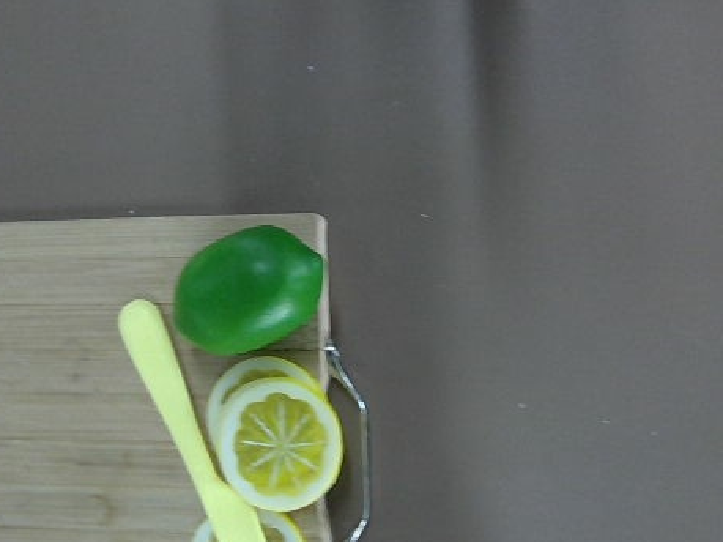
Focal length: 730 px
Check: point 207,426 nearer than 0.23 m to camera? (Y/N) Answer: N
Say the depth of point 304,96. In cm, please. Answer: 36.6 cm
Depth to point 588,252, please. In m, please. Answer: 0.341 m
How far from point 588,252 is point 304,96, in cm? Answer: 15.8 cm
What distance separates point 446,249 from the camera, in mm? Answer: 352 mm
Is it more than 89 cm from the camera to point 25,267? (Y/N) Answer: N
